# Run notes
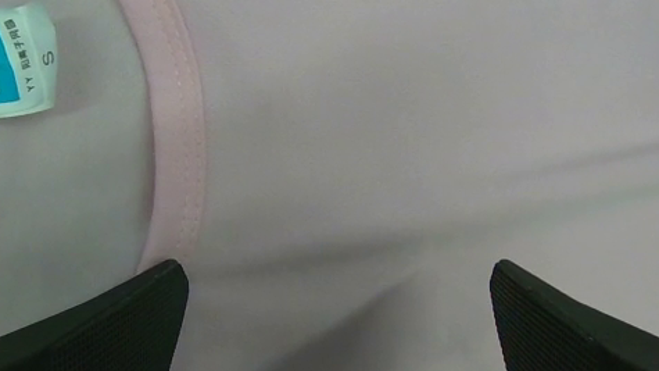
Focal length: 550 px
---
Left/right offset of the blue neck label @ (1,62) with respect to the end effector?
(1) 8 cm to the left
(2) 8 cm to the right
1
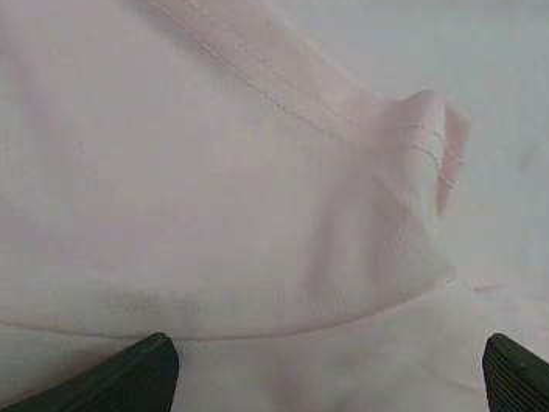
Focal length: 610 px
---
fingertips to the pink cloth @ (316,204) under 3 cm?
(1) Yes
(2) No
2
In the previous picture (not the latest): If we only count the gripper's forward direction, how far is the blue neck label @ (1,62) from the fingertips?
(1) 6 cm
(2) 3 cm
2
